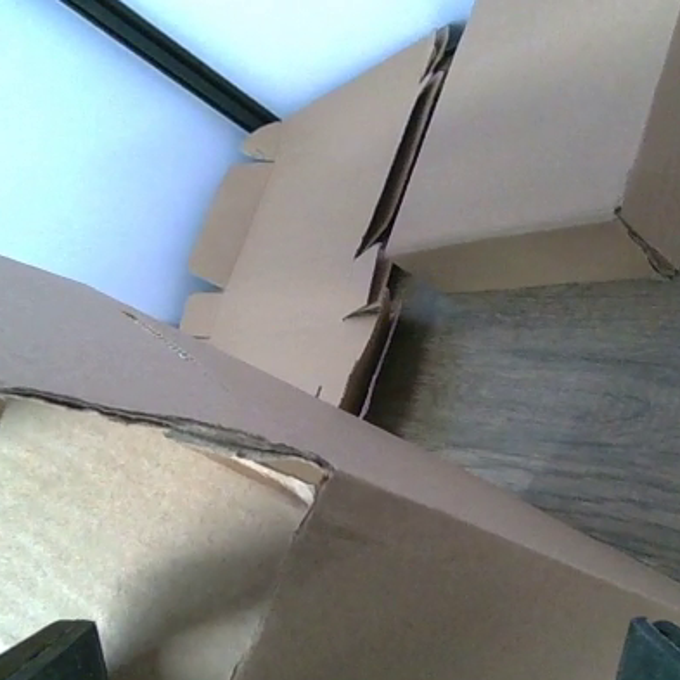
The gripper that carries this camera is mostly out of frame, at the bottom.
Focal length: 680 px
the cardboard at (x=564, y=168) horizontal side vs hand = Right
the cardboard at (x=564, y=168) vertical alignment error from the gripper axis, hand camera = Up: 3.8 cm
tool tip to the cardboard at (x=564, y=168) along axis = 31.8 cm
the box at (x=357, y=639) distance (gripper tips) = 0.8 cm
